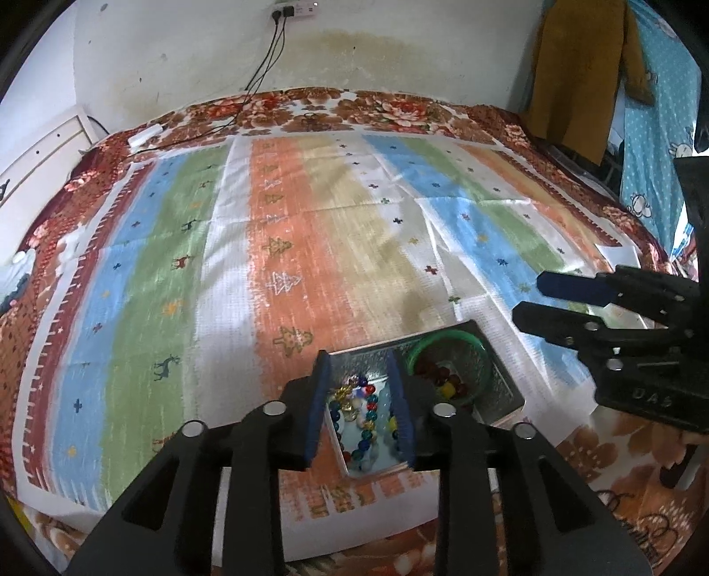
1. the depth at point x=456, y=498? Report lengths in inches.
1.8 in
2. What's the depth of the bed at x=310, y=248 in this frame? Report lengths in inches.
14.2 in
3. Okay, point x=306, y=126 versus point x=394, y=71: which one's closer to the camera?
Point x=306, y=126
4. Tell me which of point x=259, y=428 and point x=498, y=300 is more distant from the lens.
Point x=498, y=300
